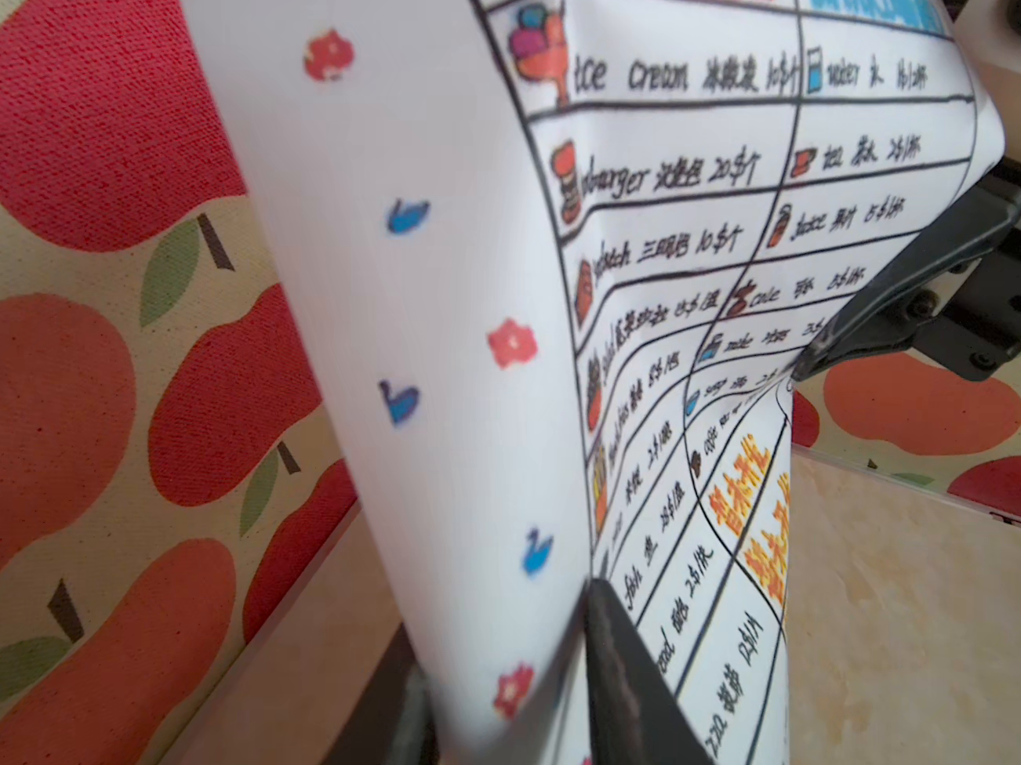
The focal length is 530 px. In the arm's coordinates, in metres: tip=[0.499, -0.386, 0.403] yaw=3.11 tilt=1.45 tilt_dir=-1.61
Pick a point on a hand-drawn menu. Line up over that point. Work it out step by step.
Hand-drawn menu: at (590, 251)
Spot straight below the gripper: (517, 603)
Error right in the picture ~ 0.010 m
Error up in the picture ~ 0.019 m
Picture right, in the arm's axes = (cos(yaw), sin(yaw)) = (cos(3.11), sin(3.11)) = (-1.000, 0.032)
Picture up, in the arm's axes = (-sin(yaw), cos(yaw)) = (-0.032, -1.000)
Move = error right * picture right + error up * picture up = 0.010 * (-1.000, 0.032) + 0.019 * (-0.032, -1.000) = (-0.011, -0.019) m
Goal = tip + move = (0.499, -0.386) + (-0.011, -0.019) = (0.488, -0.405) m
Length of the move = sqrt((-0.011)**2 + (-0.019)**2) = 0.022 m
Lined up to begin with (within 0.02 m)? 0.022 >= 0.02, so no
